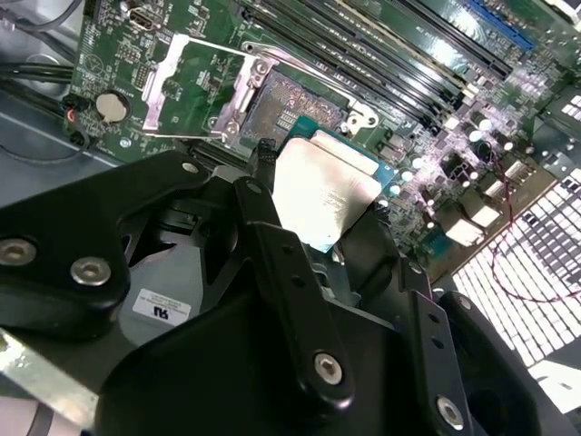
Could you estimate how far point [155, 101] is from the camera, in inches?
7.7 in.
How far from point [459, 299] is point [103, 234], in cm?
10.1 cm.
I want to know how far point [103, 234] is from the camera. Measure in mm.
69 mm.
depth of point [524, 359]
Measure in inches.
7.9 in.
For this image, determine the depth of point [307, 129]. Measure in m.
0.137 m.
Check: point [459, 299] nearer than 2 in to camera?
No.
